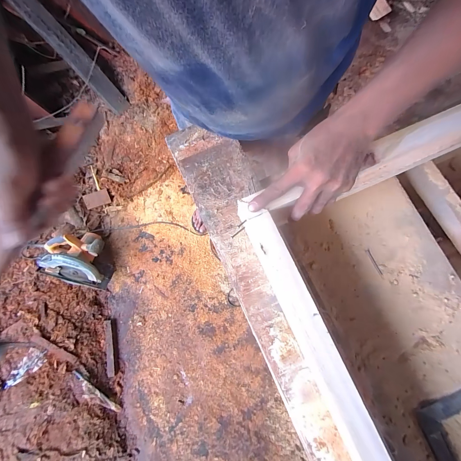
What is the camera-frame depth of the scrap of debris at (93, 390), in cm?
106.4
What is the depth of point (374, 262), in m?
0.407
